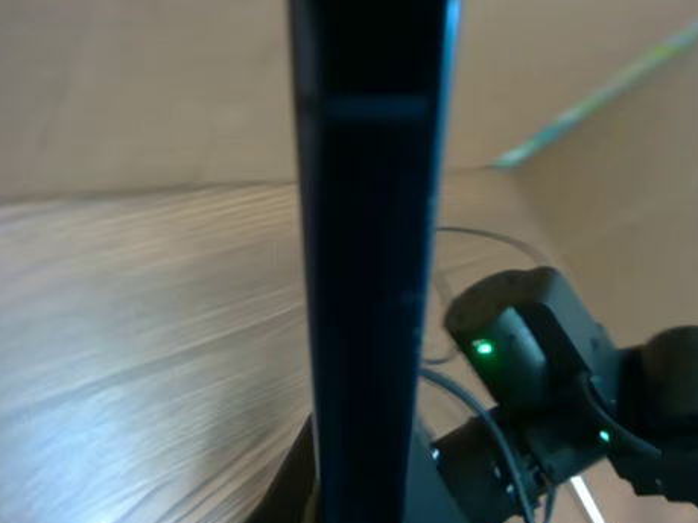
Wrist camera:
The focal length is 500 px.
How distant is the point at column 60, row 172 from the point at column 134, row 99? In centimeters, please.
9.6 centimeters
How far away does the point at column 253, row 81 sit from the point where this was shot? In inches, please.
16.7 inches
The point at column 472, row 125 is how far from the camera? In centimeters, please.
74.8 centimeters
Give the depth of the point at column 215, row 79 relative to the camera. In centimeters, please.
39.9 centimeters
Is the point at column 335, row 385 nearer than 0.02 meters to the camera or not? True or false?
false
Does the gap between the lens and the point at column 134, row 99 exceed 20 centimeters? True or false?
true
